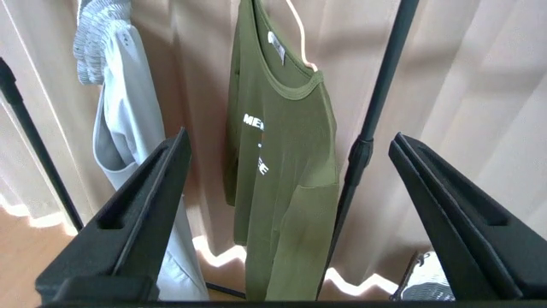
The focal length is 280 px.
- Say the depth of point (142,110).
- 442mm
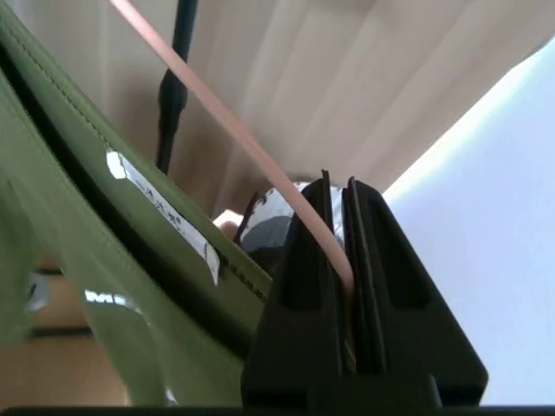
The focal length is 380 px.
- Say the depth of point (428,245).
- 1068mm
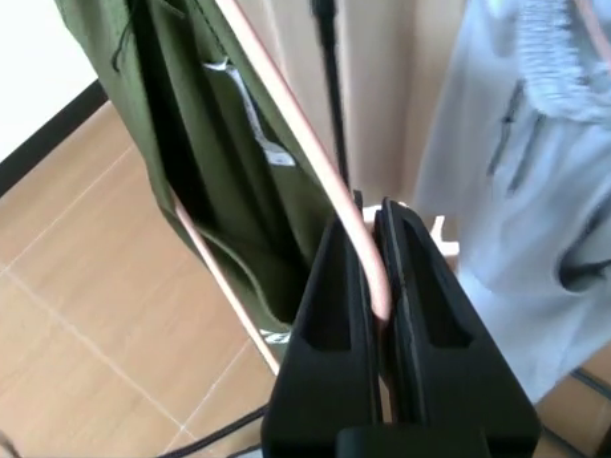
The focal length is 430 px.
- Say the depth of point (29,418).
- 1204mm
